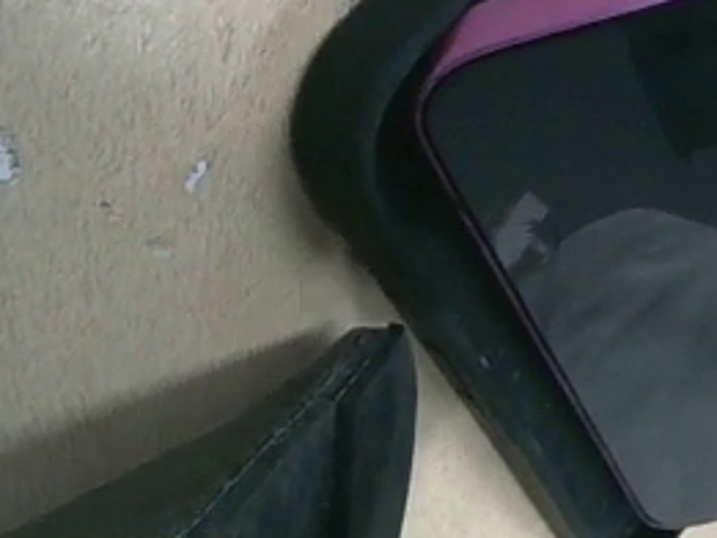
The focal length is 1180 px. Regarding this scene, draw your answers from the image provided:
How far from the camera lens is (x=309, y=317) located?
152 millimetres

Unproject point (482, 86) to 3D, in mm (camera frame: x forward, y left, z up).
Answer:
(133, -14, 21)

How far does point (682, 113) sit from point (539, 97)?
18 millimetres

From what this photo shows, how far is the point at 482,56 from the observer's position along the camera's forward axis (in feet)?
0.426

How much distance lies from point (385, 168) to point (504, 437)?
0.191 ft

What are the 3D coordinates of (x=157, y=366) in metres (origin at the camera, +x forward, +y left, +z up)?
(0.138, 0.020, -0.010)

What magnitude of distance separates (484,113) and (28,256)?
5.0 cm

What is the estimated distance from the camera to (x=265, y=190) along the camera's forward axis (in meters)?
0.137

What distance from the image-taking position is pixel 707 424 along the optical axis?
7.69 inches

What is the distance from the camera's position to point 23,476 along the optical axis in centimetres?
13.2

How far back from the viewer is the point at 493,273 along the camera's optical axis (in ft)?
0.520

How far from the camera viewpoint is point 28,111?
0.374ft

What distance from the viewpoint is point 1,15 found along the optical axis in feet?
0.356

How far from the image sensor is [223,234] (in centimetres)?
13.7

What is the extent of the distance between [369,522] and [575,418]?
7.2 centimetres

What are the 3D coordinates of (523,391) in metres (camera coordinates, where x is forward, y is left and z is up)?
(0.176, -0.025, -0.018)
